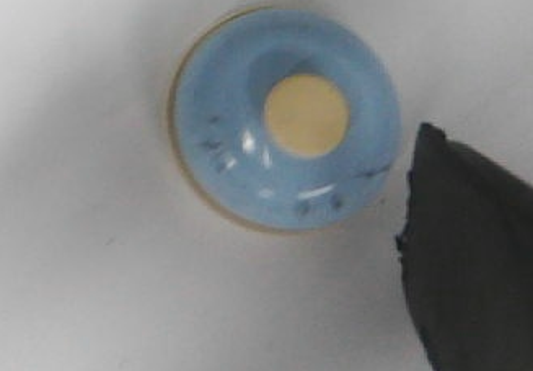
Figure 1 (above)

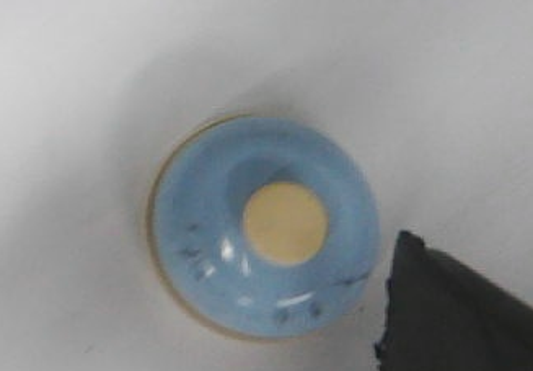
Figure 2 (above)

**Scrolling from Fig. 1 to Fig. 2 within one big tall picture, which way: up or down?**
up

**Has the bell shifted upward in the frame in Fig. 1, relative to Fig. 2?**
yes

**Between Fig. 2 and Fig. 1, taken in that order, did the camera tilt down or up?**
down

